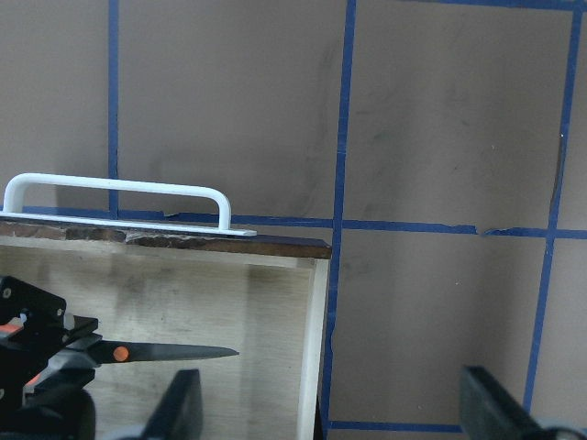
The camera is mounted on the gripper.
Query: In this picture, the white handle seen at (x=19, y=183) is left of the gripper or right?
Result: left
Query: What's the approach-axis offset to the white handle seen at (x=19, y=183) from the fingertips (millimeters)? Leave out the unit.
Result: 161
